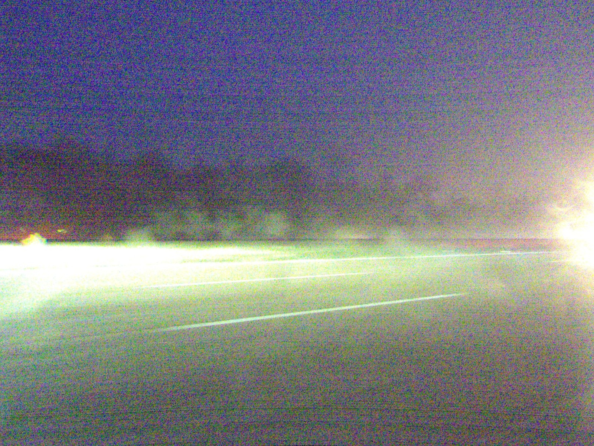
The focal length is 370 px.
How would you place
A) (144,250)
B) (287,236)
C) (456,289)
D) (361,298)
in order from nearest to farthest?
(361,298) → (456,289) → (144,250) → (287,236)

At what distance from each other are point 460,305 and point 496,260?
1037 cm

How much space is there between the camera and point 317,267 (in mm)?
11843

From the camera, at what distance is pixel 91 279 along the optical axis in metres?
9.03

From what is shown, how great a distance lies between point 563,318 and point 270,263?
876cm

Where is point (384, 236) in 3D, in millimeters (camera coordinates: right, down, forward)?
(4545, 679, 18804)

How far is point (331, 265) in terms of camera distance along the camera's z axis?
1257 cm

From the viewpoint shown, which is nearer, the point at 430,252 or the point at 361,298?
the point at 361,298

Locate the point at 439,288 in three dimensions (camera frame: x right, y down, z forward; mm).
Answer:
(3351, 1488, 8504)

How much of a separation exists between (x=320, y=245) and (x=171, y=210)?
2746cm

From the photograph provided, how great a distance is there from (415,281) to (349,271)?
252cm

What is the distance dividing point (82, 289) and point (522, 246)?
25406 mm

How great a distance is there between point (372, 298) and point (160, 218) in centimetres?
3641

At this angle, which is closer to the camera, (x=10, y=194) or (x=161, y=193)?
(x=10, y=194)

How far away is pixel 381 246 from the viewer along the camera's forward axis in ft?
60.4

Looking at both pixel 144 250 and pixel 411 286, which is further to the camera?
pixel 144 250

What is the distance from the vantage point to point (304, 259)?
15.4 m

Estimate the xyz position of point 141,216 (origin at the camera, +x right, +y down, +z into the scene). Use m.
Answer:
(-15.96, -0.59, 38.09)

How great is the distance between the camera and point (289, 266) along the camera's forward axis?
40.1ft

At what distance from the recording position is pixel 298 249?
1609 centimetres

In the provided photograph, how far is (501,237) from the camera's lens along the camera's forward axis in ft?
77.7

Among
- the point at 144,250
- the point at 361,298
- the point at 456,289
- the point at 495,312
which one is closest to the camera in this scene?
the point at 495,312

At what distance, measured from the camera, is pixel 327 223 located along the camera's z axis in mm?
49007
